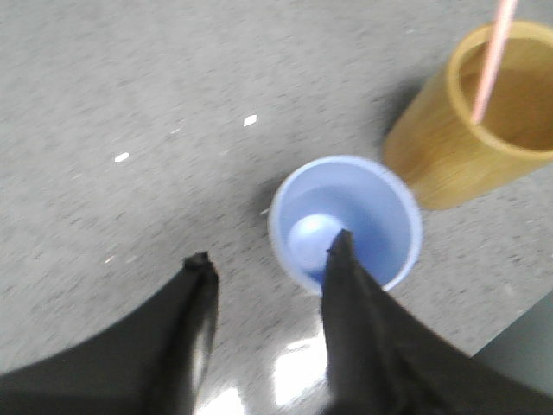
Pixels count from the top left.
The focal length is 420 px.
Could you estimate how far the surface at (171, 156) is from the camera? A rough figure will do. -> approx. 34 cm
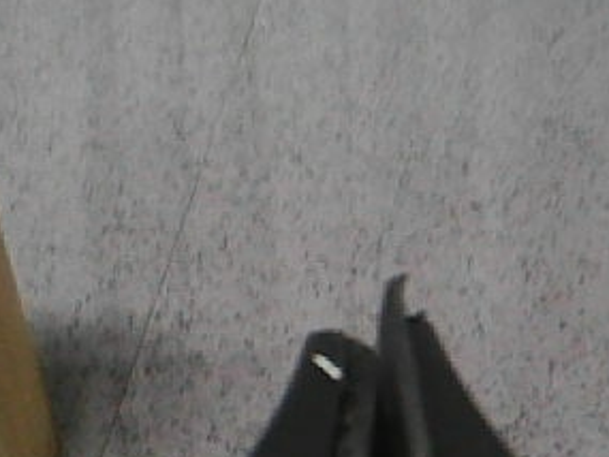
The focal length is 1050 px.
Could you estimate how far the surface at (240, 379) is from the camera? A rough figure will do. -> approx. 38 cm
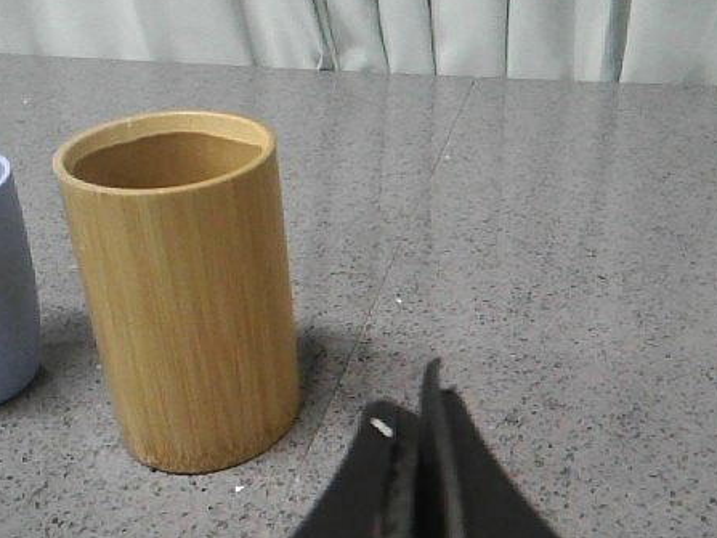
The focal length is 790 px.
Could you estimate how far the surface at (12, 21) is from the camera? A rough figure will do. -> approx. 88 cm
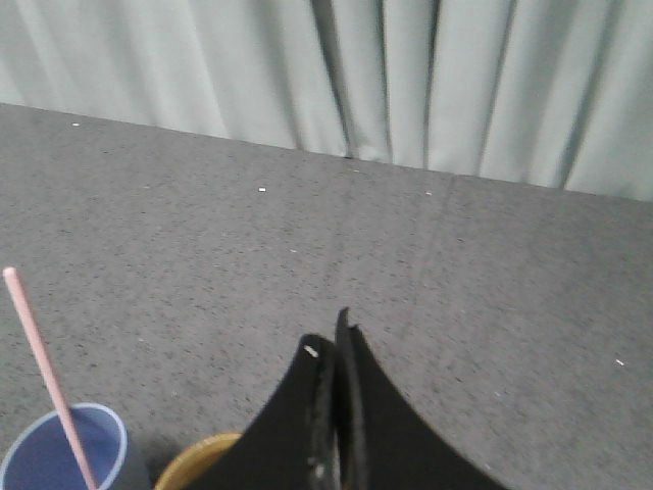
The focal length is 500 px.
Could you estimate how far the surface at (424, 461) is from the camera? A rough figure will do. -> approx. 7 cm
